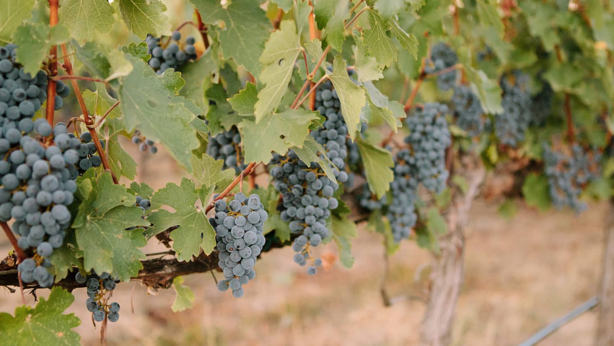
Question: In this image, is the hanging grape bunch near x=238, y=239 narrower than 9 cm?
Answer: yes

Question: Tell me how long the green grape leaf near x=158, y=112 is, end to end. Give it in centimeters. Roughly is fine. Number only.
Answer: 15

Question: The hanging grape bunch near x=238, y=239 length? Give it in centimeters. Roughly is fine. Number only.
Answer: 14

